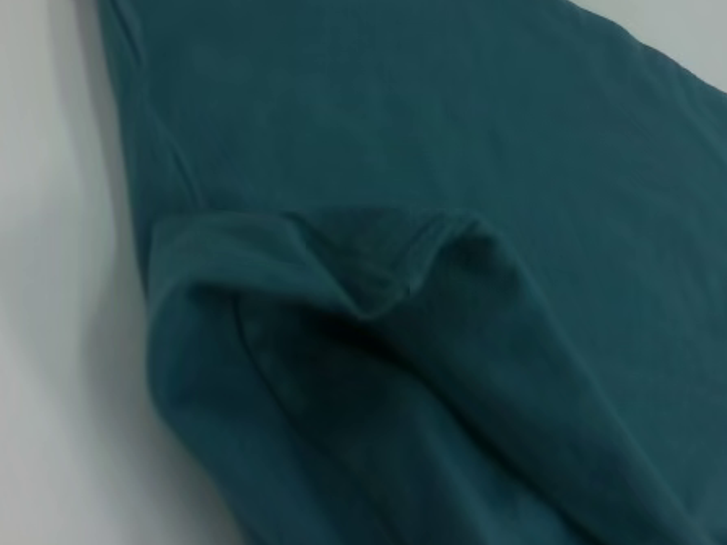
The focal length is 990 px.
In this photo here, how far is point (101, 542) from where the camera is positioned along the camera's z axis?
200 millimetres

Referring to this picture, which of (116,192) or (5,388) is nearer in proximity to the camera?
(5,388)

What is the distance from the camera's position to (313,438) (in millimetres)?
244

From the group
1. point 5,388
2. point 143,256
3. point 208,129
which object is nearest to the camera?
point 5,388

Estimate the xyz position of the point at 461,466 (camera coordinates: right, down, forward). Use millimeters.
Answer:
(25, 50, 256)

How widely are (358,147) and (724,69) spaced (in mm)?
397

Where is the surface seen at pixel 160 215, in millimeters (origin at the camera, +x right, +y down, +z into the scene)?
(-53, -15, 257)

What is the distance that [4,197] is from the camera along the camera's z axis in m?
0.235

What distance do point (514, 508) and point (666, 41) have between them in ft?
1.401

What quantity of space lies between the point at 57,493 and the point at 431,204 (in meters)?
0.186

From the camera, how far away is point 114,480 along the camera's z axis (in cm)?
20.9

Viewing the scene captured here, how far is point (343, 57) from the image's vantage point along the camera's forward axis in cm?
37.0

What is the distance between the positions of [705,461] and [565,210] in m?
0.110

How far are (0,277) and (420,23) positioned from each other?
0.254 m

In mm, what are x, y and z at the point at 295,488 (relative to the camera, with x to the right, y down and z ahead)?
(-16, 50, 229)

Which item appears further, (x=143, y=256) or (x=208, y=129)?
(x=208, y=129)

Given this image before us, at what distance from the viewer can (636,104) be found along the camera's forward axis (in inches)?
20.55

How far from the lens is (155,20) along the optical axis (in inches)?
12.25

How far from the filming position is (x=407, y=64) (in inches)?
15.65

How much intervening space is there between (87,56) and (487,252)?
0.131 m

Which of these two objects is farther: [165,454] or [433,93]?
[433,93]

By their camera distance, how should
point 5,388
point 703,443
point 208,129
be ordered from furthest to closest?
point 703,443
point 208,129
point 5,388

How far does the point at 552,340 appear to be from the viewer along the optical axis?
252 millimetres
